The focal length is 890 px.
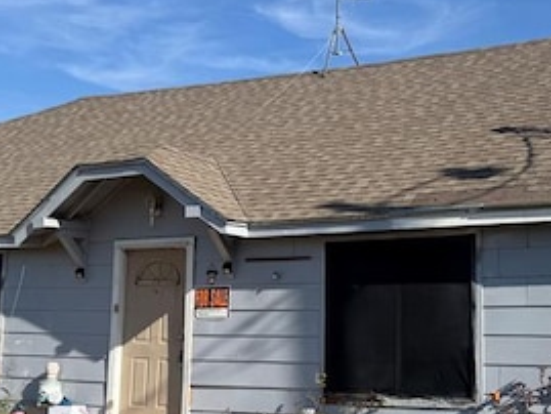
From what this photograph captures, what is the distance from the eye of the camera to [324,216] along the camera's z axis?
29.5 ft

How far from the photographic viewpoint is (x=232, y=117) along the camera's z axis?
43.8 feet

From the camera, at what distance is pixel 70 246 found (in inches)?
422

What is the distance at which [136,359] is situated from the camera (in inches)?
417

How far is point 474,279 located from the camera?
27.4 feet

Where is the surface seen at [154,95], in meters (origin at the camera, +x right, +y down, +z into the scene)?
(-2.06, -1.90, 15.57)

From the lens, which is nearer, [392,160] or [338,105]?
[392,160]

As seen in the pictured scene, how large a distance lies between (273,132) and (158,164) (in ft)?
9.45

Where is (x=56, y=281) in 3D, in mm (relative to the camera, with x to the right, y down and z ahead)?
(-2702, 935, 11194)

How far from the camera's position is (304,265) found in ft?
30.7

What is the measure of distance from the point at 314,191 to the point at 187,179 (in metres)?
1.39

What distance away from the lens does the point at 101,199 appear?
10882 mm

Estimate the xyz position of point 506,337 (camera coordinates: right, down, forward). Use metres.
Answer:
(2.17, 1.22, 8.15)

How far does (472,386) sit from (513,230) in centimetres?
152

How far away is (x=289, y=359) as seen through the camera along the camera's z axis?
9.30 m

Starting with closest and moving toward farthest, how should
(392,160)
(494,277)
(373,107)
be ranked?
(494,277), (392,160), (373,107)

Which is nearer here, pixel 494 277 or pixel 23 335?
pixel 494 277

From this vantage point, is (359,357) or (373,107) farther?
(373,107)

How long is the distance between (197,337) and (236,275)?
0.85m

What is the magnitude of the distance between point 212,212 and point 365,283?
1.77m

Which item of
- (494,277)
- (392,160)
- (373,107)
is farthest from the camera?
(373,107)

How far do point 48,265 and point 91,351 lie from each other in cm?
128

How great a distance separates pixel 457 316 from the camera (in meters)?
8.40
